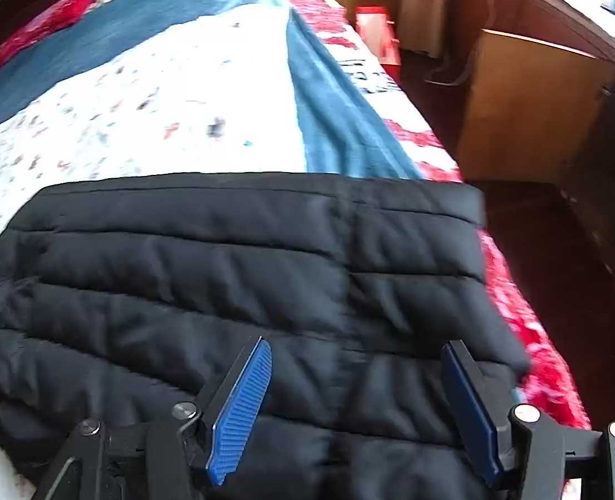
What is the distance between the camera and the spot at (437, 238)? 180mm
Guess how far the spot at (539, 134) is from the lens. 763mm
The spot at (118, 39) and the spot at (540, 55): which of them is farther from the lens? the spot at (118, 39)
